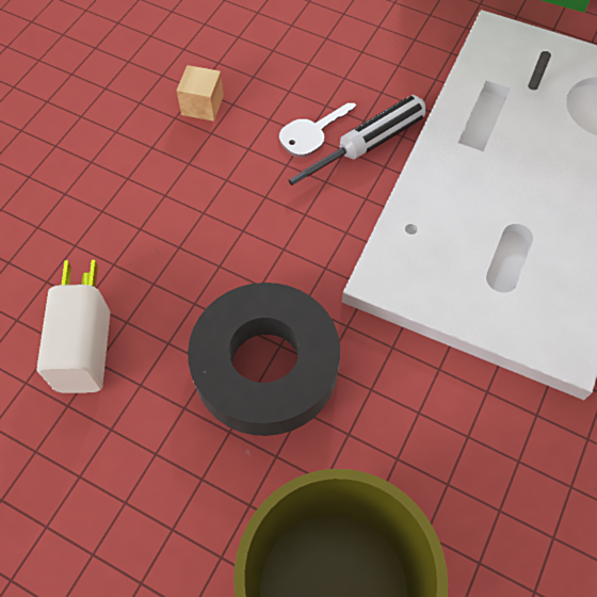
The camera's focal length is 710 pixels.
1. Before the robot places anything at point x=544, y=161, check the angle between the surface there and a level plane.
0 deg
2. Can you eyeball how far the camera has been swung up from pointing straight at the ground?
27 deg
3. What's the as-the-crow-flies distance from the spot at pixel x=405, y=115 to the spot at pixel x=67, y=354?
219 mm
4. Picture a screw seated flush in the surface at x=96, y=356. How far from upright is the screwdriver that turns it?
89 deg
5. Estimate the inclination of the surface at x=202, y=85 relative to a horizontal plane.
0 deg
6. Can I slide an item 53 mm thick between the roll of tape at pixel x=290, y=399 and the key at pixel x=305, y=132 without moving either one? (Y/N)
Y
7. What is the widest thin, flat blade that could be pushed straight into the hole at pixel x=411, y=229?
6 mm
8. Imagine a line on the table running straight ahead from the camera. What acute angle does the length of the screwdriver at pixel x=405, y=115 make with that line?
54 deg
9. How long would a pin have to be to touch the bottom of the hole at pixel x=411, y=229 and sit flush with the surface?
4 mm
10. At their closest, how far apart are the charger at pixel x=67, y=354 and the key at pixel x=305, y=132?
124 mm
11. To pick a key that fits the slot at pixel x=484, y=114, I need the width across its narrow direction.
15 mm
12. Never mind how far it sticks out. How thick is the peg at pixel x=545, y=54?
6 mm
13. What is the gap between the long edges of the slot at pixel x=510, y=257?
15 mm
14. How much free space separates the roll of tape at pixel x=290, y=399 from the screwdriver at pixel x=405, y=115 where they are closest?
66 mm
